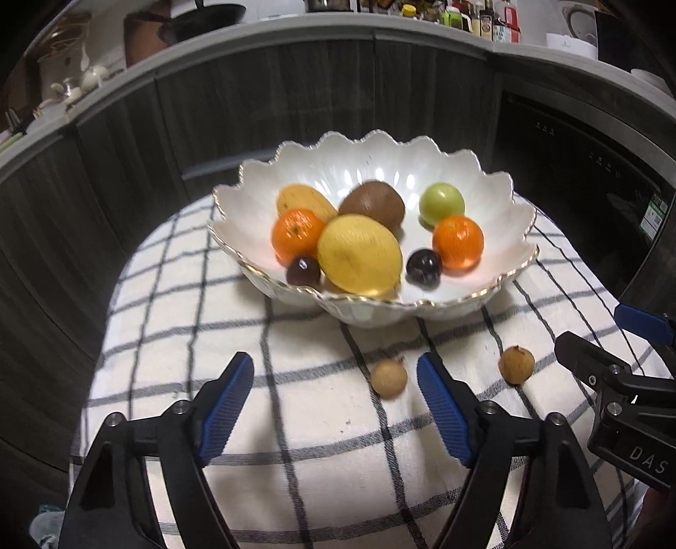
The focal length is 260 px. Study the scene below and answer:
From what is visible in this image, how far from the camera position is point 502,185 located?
0.21 m

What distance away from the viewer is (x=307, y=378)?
0.529ft

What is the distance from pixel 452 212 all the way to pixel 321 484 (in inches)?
9.57

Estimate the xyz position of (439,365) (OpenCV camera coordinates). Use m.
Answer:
(0.041, 0.031, 0.093)

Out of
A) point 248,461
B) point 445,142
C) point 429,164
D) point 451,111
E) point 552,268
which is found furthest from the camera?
point 445,142

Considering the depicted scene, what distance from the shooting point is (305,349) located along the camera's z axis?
0.18m

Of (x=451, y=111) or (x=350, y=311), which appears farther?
(x=451, y=111)

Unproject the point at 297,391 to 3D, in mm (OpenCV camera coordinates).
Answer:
(-24, 66, 155)

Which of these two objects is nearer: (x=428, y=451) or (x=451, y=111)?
(x=428, y=451)

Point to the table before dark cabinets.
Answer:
[253, 105]

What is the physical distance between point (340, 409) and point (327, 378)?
0.02 m

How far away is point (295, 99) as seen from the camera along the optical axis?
0.55 meters

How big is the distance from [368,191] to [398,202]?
0.03m

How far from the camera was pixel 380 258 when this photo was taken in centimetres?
16.3

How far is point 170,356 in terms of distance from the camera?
171mm

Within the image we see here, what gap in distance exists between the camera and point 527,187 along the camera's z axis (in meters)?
0.55

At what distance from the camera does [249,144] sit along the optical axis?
0.63 m

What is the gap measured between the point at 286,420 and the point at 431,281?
0.14 m
